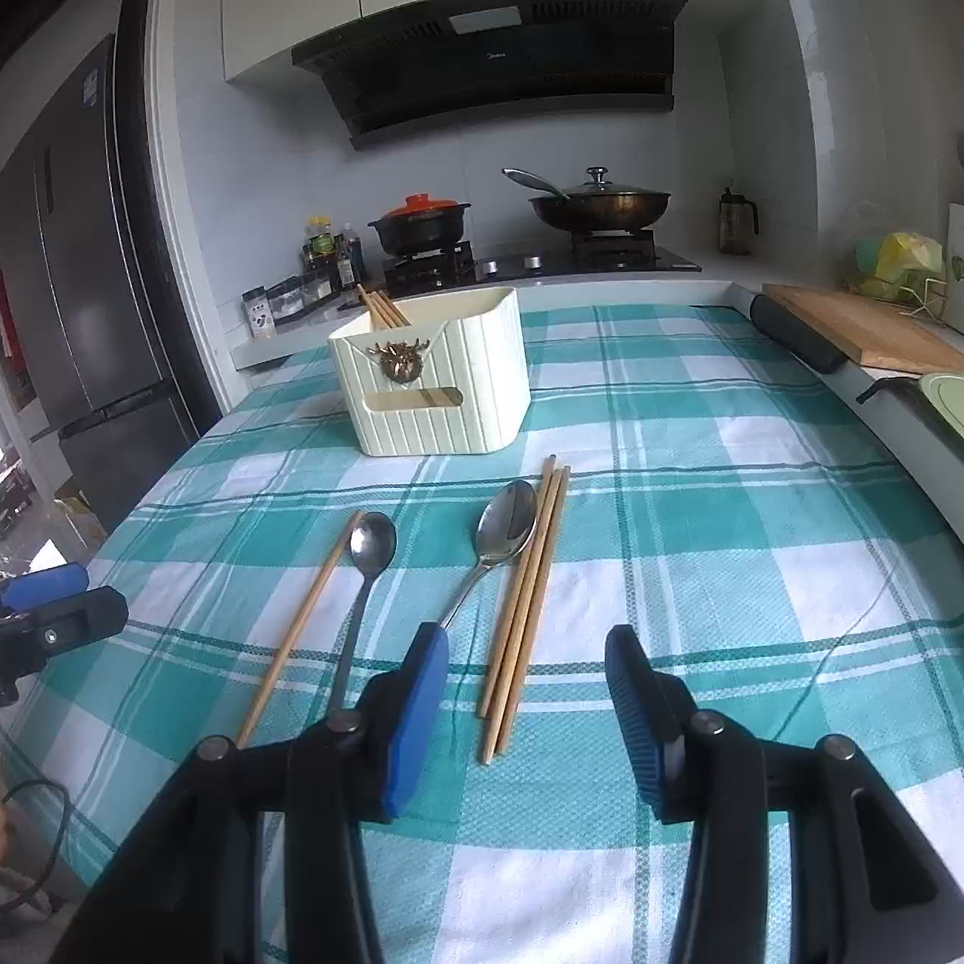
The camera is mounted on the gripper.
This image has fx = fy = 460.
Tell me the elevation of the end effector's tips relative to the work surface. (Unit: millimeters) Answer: About 98 mm.
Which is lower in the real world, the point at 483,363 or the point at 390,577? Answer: The point at 390,577.
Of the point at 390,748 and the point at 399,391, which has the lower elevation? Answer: The point at 399,391.
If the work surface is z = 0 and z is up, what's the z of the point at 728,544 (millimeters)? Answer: About 0 mm.
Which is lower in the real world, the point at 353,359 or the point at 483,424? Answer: The point at 483,424.
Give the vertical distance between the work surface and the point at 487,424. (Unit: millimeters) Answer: About 28 mm.
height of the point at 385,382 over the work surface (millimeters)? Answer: About 77 mm.
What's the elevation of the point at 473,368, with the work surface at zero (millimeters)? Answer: About 81 mm.
